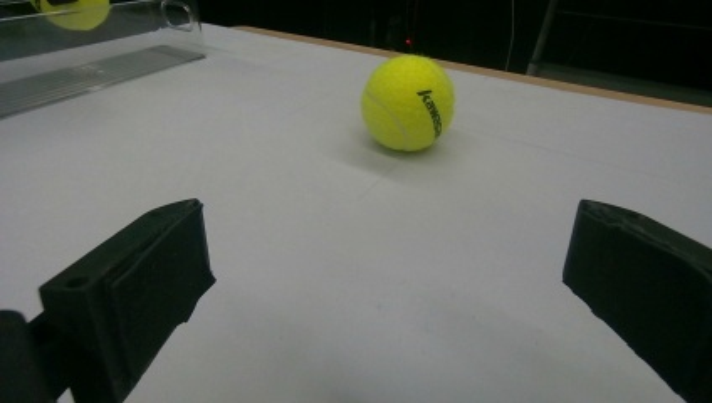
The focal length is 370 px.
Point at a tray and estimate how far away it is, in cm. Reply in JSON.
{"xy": [93, 62], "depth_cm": 35.4}
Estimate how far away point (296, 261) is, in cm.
18.5
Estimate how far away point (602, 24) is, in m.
1.269
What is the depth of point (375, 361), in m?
0.143
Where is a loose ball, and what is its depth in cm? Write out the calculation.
Location: (408, 103)
Opposite edges: (408, 54), (408, 151)
Apparent size = 151 - 54 = 97 px
Actual size ≈ 6.5 cm
Depth = focal length * actual size / apparent size = 370 * 6.5 / 97 = 24.8 cm
